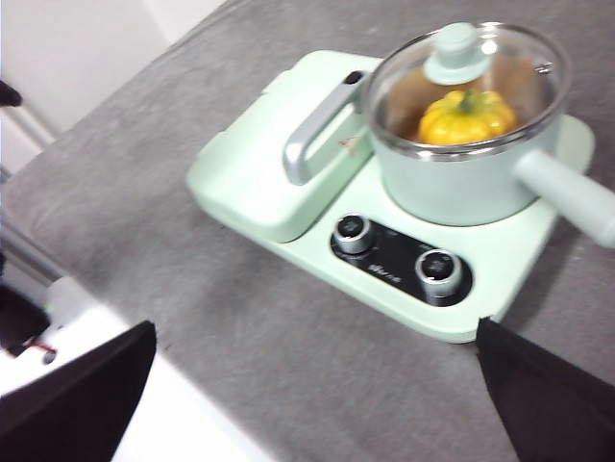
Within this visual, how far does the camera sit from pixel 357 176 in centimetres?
44.9

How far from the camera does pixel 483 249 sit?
0.355 m

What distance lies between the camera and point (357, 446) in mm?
347

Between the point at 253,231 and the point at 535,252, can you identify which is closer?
the point at 535,252

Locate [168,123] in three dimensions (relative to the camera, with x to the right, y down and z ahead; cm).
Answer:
(-24.7, -17.8, 73.2)

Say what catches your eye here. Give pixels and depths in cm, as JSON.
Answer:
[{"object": "steamer", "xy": [460, 187], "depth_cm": 33.5}]

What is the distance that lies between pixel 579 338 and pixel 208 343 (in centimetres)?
33.8

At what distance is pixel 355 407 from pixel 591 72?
1.541 ft

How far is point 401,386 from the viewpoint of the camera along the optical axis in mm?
364

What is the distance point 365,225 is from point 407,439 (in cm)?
17.4

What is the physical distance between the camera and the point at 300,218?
1.351 ft

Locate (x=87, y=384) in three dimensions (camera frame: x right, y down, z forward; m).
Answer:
(-0.048, 0.033, 0.092)

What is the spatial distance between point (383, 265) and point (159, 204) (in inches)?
14.52

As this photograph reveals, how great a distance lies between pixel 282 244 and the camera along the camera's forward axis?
42.3 centimetres

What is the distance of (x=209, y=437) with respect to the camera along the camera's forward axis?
38.7 centimetres

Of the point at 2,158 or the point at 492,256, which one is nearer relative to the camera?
the point at 492,256

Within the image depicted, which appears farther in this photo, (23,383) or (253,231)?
(23,383)

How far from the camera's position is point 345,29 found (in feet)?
2.448
